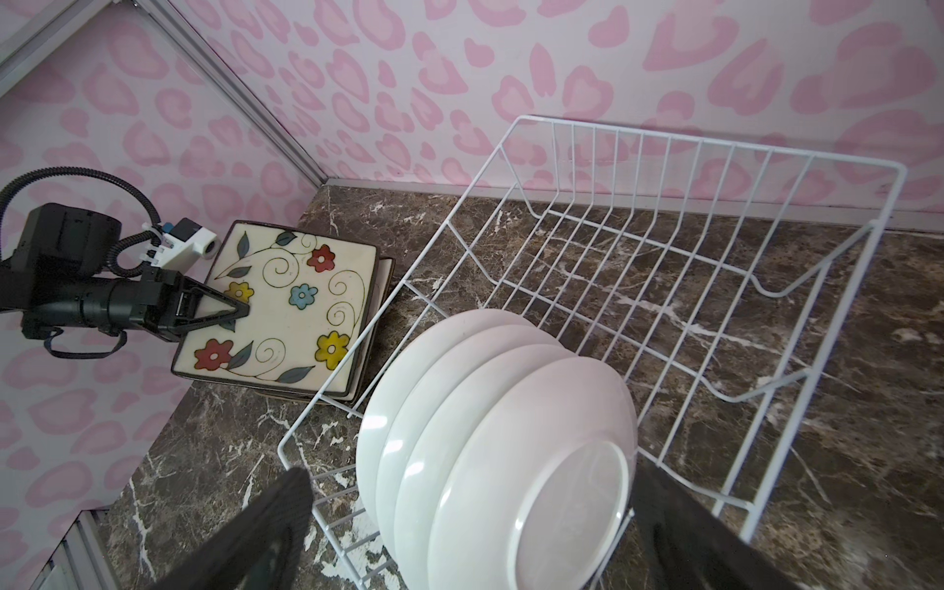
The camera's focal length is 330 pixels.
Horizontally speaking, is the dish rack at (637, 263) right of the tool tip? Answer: Yes.
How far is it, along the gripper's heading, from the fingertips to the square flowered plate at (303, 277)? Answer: Around 365 mm.
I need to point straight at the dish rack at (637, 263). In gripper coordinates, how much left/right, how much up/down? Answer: Right 198 mm, then down 55 mm.
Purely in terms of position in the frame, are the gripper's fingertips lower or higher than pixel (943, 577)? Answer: Higher.
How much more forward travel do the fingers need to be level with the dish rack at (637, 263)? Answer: Around 308 mm.
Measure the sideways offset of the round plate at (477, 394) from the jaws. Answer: Right 4 mm.
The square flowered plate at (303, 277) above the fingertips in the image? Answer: Yes.
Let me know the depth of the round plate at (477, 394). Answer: Around 205 mm.
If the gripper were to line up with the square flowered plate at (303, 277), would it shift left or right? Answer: Left.
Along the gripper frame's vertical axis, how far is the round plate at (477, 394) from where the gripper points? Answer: Down 54 mm.
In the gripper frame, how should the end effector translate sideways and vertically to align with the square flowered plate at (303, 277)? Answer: Left 238 mm, then down 98 mm.
